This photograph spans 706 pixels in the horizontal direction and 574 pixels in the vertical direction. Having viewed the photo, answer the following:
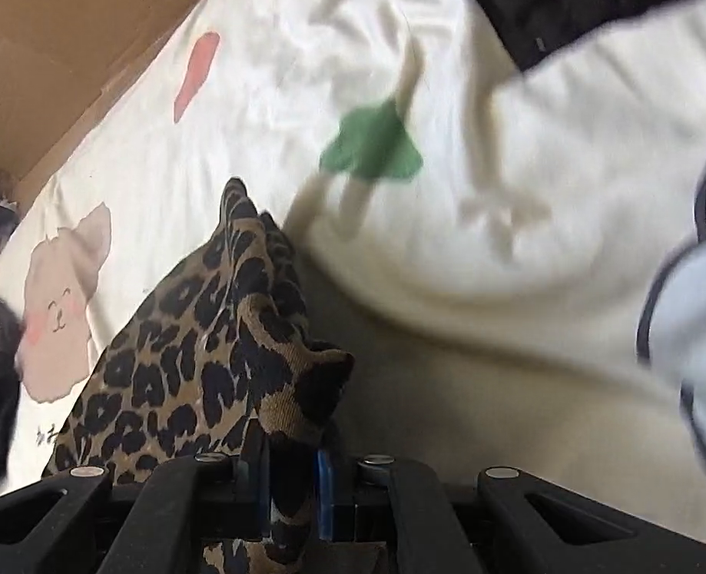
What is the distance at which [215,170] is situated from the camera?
1.126 ft

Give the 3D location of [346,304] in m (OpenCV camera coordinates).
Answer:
(-0.003, 0.008, 0.248)

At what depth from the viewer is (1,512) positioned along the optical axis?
0.067 metres

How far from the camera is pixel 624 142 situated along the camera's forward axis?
0.599 ft

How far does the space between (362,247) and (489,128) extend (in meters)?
0.075

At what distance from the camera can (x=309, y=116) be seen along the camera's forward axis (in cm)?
29.4

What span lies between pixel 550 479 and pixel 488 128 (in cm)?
13.4

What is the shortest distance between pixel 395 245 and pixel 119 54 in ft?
1.669

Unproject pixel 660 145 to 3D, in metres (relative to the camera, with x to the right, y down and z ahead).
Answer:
(0.106, -0.048, 0.172)

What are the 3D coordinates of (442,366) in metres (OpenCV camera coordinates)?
(0.033, 0.029, 0.208)

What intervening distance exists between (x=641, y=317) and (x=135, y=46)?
59.1 centimetres

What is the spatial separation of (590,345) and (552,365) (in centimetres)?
1.5

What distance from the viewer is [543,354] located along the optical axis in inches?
7.12

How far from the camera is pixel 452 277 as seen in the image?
21.5 centimetres

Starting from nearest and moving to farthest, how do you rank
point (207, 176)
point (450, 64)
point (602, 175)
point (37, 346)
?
point (602, 175)
point (450, 64)
point (207, 176)
point (37, 346)

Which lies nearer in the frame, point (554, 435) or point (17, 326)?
point (554, 435)

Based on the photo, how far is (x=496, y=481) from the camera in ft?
0.283

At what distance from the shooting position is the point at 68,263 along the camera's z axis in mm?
471

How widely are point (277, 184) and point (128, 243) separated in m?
0.163

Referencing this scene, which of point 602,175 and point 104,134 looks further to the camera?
point 104,134

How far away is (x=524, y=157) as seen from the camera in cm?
20.8

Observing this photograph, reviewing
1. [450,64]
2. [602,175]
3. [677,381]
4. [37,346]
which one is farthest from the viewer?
[37,346]

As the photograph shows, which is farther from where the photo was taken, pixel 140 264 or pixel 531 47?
pixel 140 264
